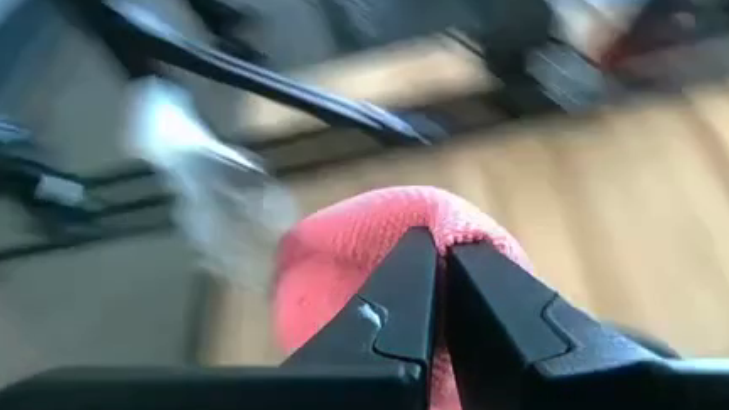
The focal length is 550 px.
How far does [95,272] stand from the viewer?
70.71 inches

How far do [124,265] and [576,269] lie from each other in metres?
1.595

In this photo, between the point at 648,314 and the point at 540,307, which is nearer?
the point at 540,307

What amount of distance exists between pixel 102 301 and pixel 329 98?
4.610 feet

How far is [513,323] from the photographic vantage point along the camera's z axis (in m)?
0.068

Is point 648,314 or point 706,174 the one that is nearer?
point 648,314

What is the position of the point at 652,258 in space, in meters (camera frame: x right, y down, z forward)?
(0.257, 0.048, 0.481)

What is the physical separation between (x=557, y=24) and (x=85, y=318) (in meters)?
1.627

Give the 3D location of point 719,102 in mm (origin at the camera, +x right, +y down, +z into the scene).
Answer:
(376, -108, 554)

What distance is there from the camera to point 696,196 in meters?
0.501

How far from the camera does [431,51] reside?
741mm

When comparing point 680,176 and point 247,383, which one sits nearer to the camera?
point 247,383

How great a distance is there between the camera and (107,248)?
6.055 ft

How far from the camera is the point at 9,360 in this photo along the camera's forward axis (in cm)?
168.3

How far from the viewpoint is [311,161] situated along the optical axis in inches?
26.24

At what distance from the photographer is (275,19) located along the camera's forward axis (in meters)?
2.190

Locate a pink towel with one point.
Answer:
[372,242]

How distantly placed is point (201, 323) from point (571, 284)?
14.51 inches
